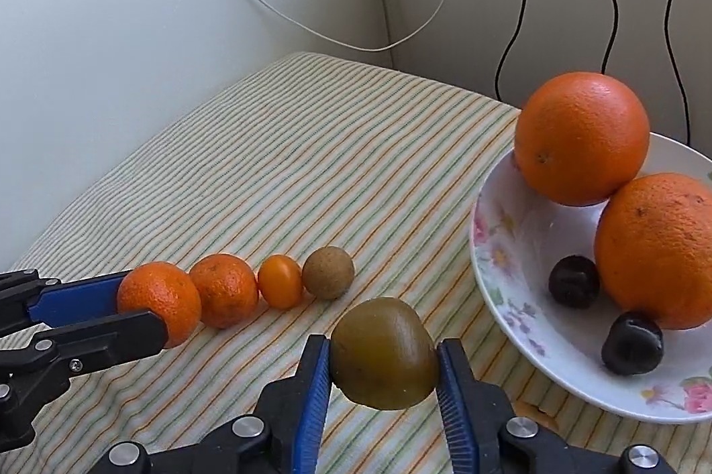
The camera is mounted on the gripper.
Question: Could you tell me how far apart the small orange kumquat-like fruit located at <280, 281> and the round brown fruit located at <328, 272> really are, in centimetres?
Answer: approx 2.5 cm

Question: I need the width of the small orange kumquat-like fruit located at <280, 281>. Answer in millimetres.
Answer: Maybe 22 mm.

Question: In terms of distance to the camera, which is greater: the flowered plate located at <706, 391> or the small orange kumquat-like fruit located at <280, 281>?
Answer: The small orange kumquat-like fruit sits farther back.

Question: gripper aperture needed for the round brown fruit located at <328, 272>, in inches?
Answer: 1.1 in wide.

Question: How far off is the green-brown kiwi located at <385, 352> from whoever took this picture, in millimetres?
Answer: Close to 107 mm.

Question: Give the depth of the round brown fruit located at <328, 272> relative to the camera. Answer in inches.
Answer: I'd say 7.6 in.

